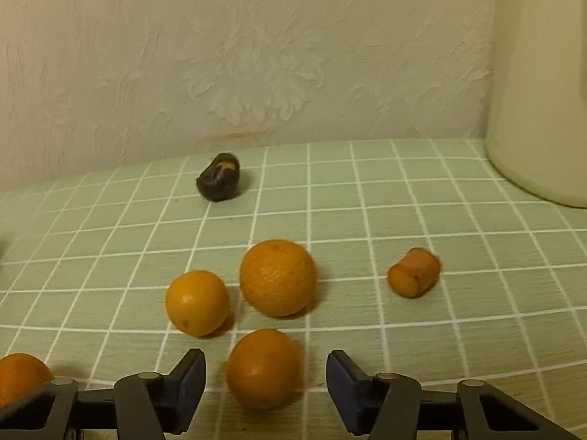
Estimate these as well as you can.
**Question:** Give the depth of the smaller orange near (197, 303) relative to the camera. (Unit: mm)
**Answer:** 187 mm

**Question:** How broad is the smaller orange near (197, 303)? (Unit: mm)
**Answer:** 33 mm

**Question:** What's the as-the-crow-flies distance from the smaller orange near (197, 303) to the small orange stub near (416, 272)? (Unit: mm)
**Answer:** 110 mm

